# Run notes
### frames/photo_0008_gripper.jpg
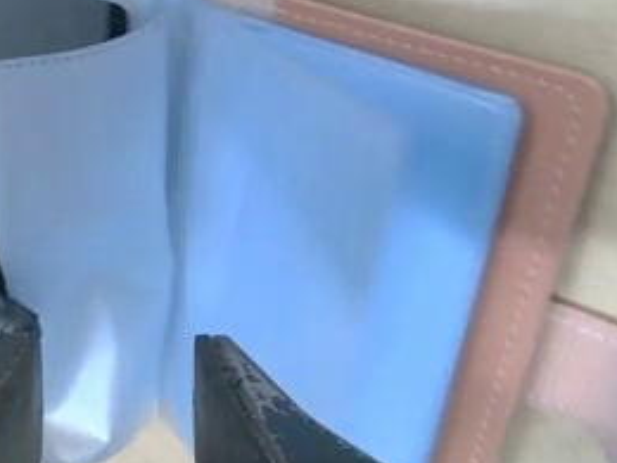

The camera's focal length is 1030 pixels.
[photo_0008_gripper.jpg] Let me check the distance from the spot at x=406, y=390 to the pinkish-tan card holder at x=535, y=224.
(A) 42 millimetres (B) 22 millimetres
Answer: (A)
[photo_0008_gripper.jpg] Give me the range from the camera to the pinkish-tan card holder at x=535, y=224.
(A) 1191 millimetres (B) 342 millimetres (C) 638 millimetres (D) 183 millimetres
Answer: (D)
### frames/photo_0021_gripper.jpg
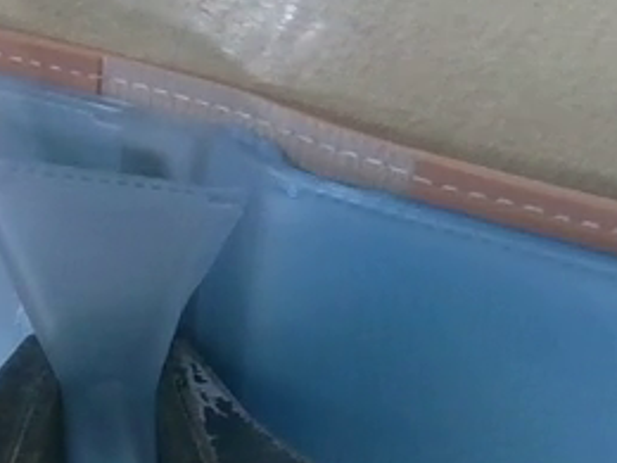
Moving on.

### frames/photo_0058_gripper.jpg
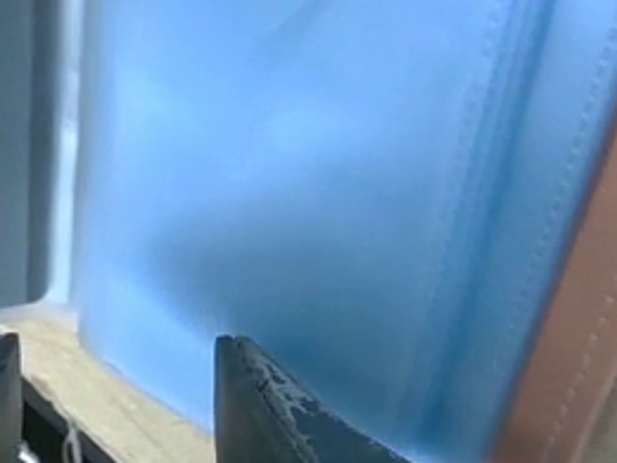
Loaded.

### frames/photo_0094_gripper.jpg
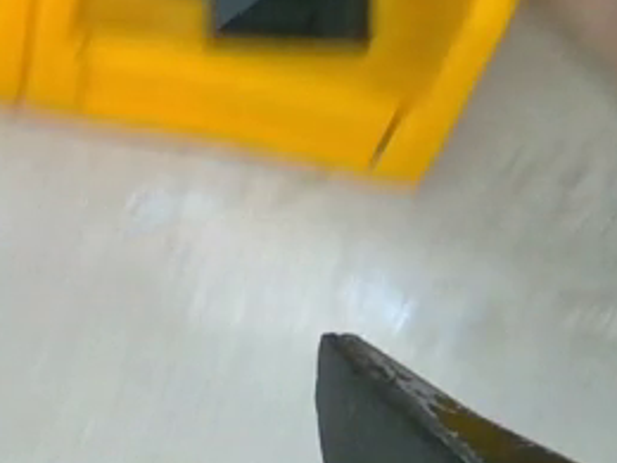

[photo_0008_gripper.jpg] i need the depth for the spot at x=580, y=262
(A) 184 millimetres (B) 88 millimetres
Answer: (A)
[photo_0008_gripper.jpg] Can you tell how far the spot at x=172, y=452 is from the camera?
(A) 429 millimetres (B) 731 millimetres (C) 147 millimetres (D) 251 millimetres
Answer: (D)
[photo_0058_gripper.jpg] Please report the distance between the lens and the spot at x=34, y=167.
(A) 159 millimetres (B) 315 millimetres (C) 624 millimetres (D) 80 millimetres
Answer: (A)
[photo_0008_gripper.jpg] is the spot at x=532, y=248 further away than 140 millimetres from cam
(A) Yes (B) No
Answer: (A)
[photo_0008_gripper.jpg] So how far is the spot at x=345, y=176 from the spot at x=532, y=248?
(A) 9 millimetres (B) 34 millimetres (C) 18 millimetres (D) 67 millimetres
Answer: (B)
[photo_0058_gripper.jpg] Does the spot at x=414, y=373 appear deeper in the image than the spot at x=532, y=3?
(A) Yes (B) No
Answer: (A)
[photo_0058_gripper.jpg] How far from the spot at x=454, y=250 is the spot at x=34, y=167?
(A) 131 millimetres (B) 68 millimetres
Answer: (B)
